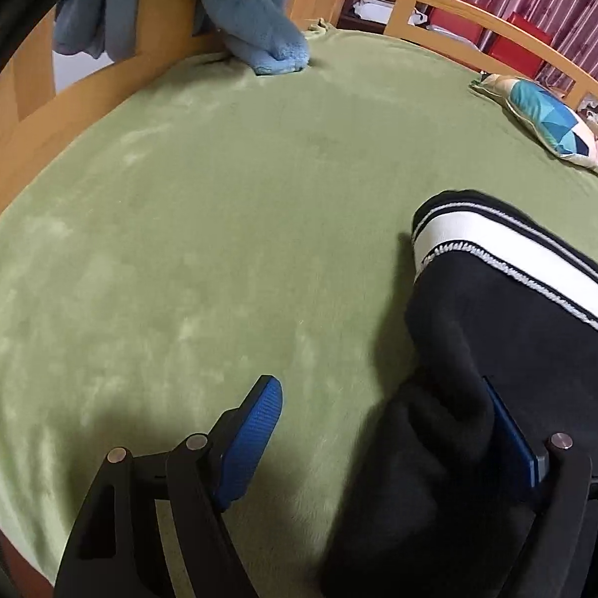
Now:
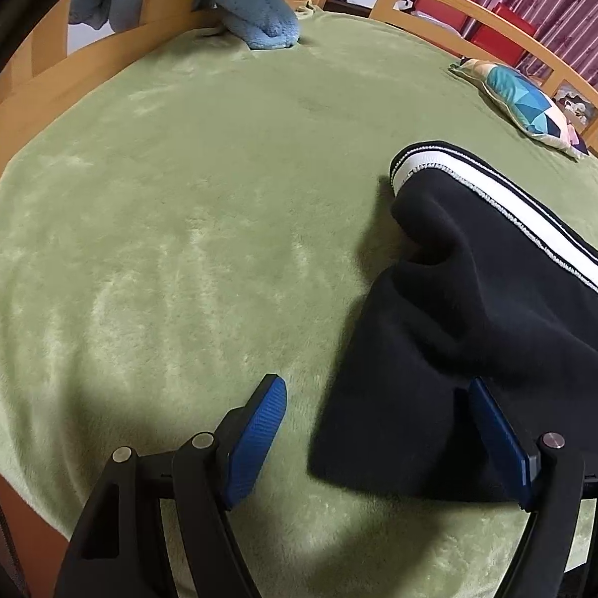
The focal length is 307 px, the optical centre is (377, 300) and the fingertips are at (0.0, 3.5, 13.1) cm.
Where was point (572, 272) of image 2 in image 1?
out of view
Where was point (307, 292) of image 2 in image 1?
[313, 403]
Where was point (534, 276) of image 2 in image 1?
[577, 364]
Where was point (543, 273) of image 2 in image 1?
[586, 354]
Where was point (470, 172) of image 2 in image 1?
[503, 240]
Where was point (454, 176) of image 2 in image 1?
[485, 259]
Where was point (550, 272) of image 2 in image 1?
[594, 348]
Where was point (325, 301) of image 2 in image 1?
[333, 416]
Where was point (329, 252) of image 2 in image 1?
[339, 345]
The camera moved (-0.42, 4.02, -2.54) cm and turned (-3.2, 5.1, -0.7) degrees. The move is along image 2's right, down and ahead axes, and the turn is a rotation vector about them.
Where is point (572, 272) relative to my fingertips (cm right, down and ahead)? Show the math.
In image 1: out of view, so can't triangulate
Depth ≈ 20.1 cm
Right of the camera ≈ 15.1 cm
Down from the camera ≈ -2.2 cm
From the fingertips = (right, down, depth) − fingertips = (15.1, -2.2, 20.1) − (0.0, 3.5, 13.1) = (15.1, -5.7, 7.0) cm
Between the fingers? no
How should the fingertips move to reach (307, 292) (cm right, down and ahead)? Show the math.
In image 1: (313, 403)
Lens distortion: small
With the camera's turn undone = (313, 403) rotated by (3.2, -5.1, 0.7) degrees = (284, 385)
Shift in y = 385 − 292 = 93 px
Pixels from centre = 385 − 300 = 85 px
Depth = (focal length × move down − pixels from centre × move ahead) ÷ shift = (307 × 4.02 − 85 × (-2.54)) ÷ 93 = (1234.14 − (-215.9)) ÷ 93 = 1450.04 ÷ 93 = 15.6 cm
Right of the camera = (x − centre x) × depth ÷ focal length = (307 − 377) × 15.6 ÷ 307 = -3.6 cm
Down from the camera = (y − centre y) × depth ÷ focal length = (292 − 300) × 15.6 ÷ 307 = -0.4 cm
From the fingertips = (right, down, depth) − fingertips = (-3.6, -0.4, 15.6) − (0.0, 3.5, 13.1) = (-3.6, -3.9, 2.5) cm
Between the fingers? no
